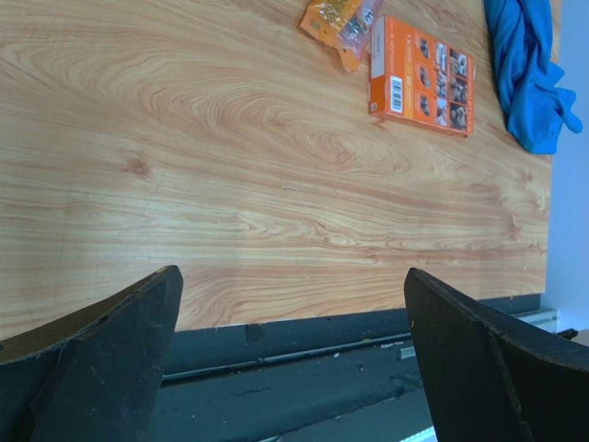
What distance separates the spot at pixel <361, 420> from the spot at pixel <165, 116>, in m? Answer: Best guess: 0.353 m.
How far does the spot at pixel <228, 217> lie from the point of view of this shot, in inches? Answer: Close to 12.5 in.
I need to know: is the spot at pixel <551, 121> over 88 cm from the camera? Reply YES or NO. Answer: NO.
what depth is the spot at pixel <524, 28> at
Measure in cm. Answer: Roughly 55.6 cm from the viewpoint.
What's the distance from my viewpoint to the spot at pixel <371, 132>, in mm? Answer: I'd estimate 424 mm.
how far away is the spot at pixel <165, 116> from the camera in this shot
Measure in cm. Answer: Looks like 28.4 cm.
